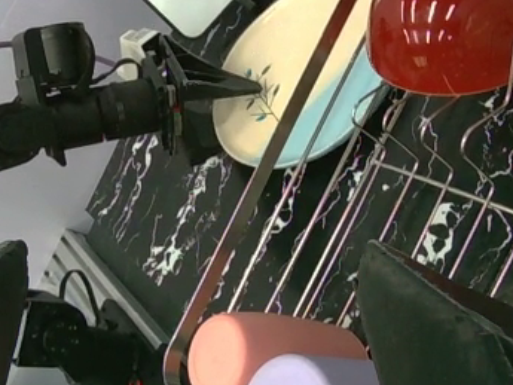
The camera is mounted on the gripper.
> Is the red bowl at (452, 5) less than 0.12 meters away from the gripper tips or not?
No
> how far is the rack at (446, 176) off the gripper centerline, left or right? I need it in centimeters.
18.6 centimeters right
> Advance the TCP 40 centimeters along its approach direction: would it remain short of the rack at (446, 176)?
No
